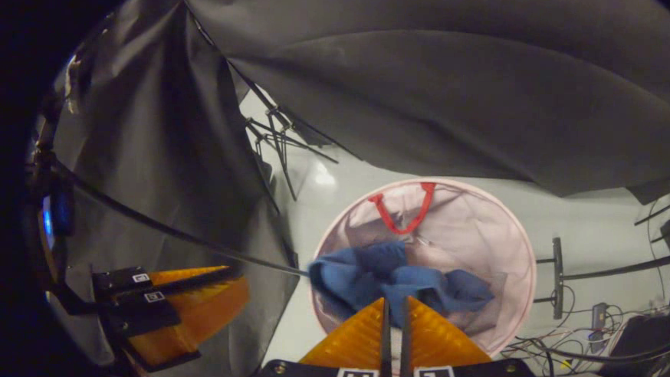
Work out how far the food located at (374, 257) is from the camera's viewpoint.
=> not in this picture
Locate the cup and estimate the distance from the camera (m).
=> not in the image
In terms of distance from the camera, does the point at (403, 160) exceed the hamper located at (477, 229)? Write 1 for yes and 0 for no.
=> 1
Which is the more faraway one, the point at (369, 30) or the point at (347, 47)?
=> the point at (347, 47)
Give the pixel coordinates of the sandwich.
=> not in this picture
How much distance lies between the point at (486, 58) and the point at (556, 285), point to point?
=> 0.739 meters
